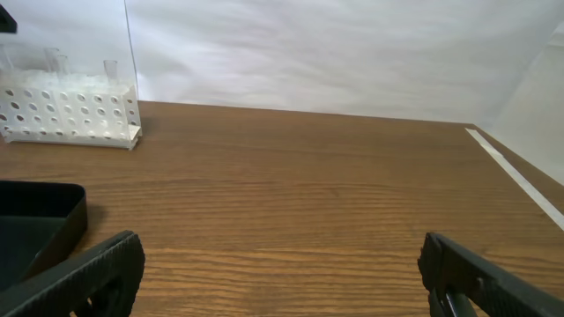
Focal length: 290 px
> closer to camera: the spot at pixel (313,25) or the spot at pixel (160,294)?
the spot at pixel (160,294)
> closer to camera: the spot at pixel (320,254) or the spot at pixel (299,293)?
the spot at pixel (299,293)
> closer to camera: the spot at pixel (478,187) or the spot at pixel (397,277)?
the spot at pixel (397,277)
> Camera distance of the spot at pixel (194,233)?
31.9 centimeters
> What's the 3D distance the spot at pixel (160,294) to the spot at pixel (478,187)?
48.6 centimeters
